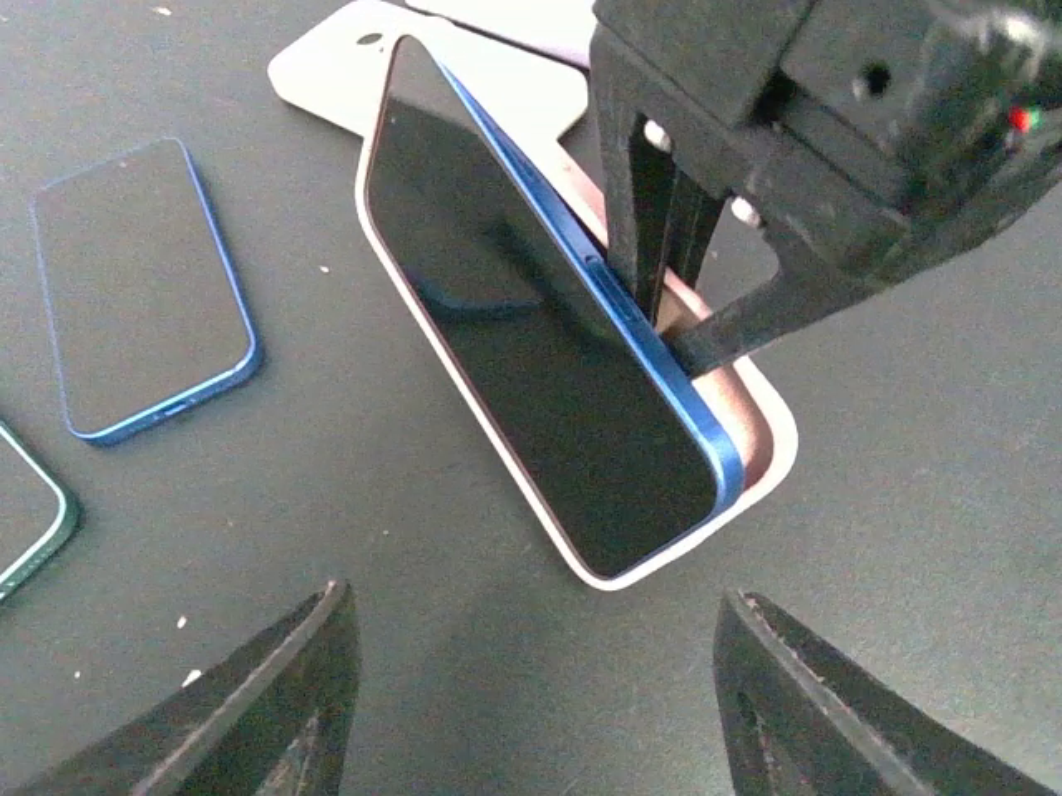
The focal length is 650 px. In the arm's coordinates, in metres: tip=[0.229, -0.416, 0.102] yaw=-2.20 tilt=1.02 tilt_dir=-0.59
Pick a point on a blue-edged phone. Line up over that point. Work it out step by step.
Blue-edged phone: at (153, 335)
Where the gripper would land: (564, 712)
Error right in the picture ≈ -0.152 m
Error up in the picture ≈ 0.128 m
Picture right, in the arm's axes = (cos(yaw), sin(yaw)) = (cos(-2.20), sin(-2.20)) = (-0.589, -0.808)
Picture up, in the arm's axes = (-sin(yaw), cos(yaw)) = (0.808, -0.589)
Move = error right * picture right + error up * picture up = -0.152 * (-0.589, -0.808) + 0.128 * (0.808, -0.589) = (0.193, 0.047) m
Target = tip + move = (0.229, -0.416) + (0.193, 0.047) = (0.422, -0.369) m
Distance to move = sqrt(0.193^2 + 0.047^2) = 0.199 m
Lined up already (within 0.02 m)? 0.199 >= 0.02, so no
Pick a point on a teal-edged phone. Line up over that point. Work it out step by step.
Teal-edged phone: at (38, 509)
Where the gripper would land: (564, 712)
Error right in the picture ≈ -0.170 m
Error up in the picture ≈ 0.059 m
Picture right, in the arm's axes = (cos(yaw), sin(yaw)) = (cos(-2.20), sin(-2.20)) = (-0.589, -0.808)
Picture up, in the arm's axes = (-sin(yaw), cos(yaw)) = (0.808, -0.589)
Move = error right * picture right + error up * picture up = -0.170 * (-0.589, -0.808) + 0.059 * (0.808, -0.589) = (0.148, 0.103) m
Target = tip + move = (0.229, -0.416) + (0.148, 0.103) = (0.377, -0.313) m
Distance to move = sqrt(0.148^2 + 0.103^2) = 0.180 m
Lined up already (within 0.02 m)? 0.180 >= 0.02, so no
